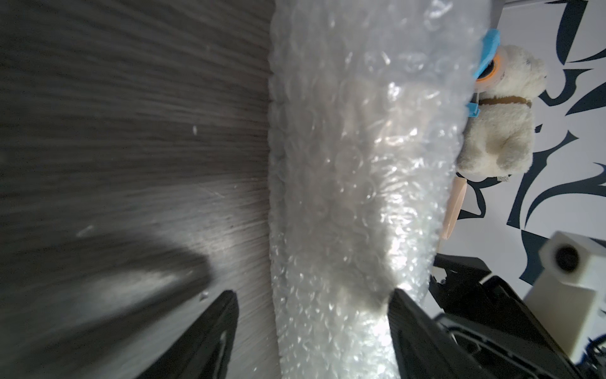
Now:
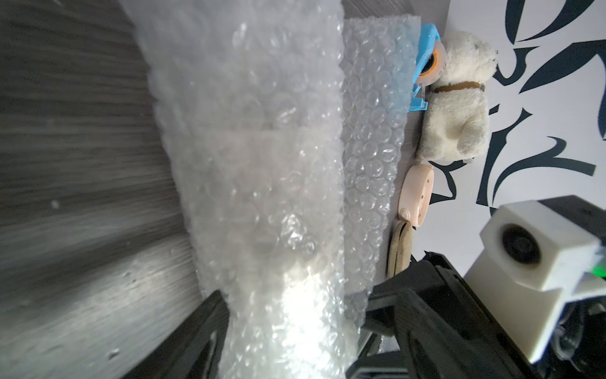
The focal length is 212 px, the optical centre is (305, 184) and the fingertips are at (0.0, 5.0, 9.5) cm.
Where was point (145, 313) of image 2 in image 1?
[233, 262]
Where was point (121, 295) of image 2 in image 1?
[220, 238]
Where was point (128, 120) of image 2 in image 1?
[258, 63]
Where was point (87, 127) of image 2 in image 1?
[231, 61]
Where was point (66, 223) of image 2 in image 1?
[198, 151]
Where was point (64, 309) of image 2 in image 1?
[180, 238]
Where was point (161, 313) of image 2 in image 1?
[243, 267]
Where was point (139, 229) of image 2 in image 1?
[245, 175]
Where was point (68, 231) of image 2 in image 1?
[197, 159]
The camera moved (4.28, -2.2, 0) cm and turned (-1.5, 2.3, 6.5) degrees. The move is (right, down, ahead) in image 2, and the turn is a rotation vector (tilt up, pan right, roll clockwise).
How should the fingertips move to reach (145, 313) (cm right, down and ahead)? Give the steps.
Match in image 1: (233, 262)
Lens distortion: small
Without the rotation = (233, 262) rotated by (1.5, -2.3, -6.5) degrees = (233, 265)
Parallax in x = 233 - 145 = 88 px
Pixels from centre = 233 - 305 = -72 px
Depth = (focal length × move right - pixels from centre × move ahead) / parallax = (212 × 4.28 - (-72) × 0) / 88 = (907.36 - 0) / 88 = 907.36 / 88 = 10.3 cm
Right of the camera ≈ -7.8 cm
Down from the camera ≈ 5.9 cm
Offset = (right, down, depth) - fingertips = (-7.8, 5.9, 10.3) - (0.0, 5.0, 9.5) = (-7.8, 0.9, 0.8) cm
Is that point where the fingertips would close? no
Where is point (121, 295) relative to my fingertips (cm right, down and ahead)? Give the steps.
Match in image 1: (220, 238)
Lens distortion: small
Without the rotation = (220, 238) rotated by (1.5, -2.3, -6.5) degrees = (217, 243)
Parallax in x = 217 - 121 = 96 px
Pixels from centre = 217 - 305 = -88 px
Depth = (focal length × move right - pixels from centre × move ahead) / parallax = (212 × 4.28 - (-88) × 0) / 96 = (907.36 - 0) / 96 = 907.36 / 96 = 9.5 cm
Right of the camera ≈ -8.3 cm
Down from the camera ≈ 4.6 cm
Offset = (right, down, depth) - fingertips = (-8.3, 4.6, 9.5) - (0.0, 5.0, 9.5) = (-8.3, -0.4, 0.0) cm
Is that point where the fingertips would close? no
